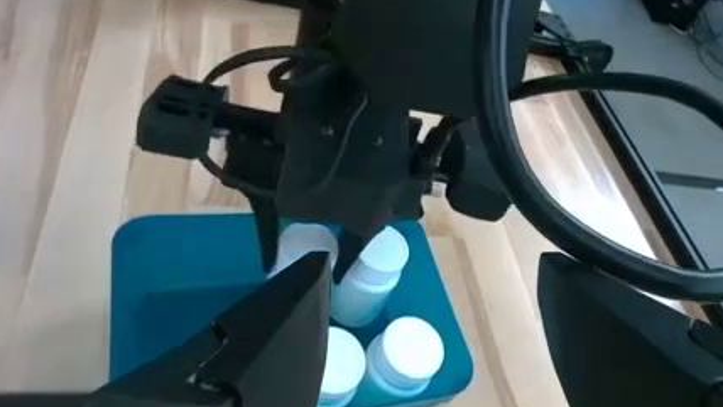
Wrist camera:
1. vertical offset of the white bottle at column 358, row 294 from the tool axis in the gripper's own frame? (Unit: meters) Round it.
0.12 m down
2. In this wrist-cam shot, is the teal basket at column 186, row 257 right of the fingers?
No
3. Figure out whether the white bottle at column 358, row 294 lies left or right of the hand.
Left
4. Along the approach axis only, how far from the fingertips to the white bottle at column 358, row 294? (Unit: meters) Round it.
0.20 m
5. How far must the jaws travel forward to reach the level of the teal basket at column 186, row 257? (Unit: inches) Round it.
8 in
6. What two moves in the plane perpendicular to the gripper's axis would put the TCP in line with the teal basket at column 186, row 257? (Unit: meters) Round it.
0.14 m left, 0.10 m down
